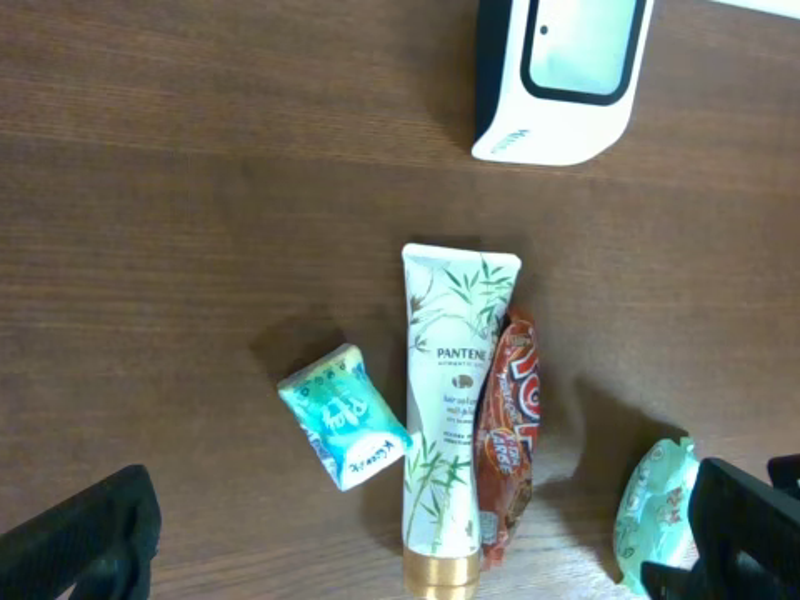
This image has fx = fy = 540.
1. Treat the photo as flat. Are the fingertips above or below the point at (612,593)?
The fingertips appear above the point at (612,593) in the photo.
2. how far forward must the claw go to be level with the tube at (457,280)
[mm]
Estimated 239 millimeters.
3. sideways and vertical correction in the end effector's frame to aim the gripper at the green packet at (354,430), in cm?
You'd move 4.2 centimeters to the left and 13.1 centimeters down.
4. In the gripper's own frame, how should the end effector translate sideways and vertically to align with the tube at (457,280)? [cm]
The in-plane displacement from the gripper axis to the tube at (457,280) amounts to 1.8 centimeters to the right and 6.6 centimeters down.
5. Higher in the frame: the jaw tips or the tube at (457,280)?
In the frame, the tube at (457,280) appears higher than the jaw tips.
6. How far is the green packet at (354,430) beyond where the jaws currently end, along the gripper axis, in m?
0.175 meters more.
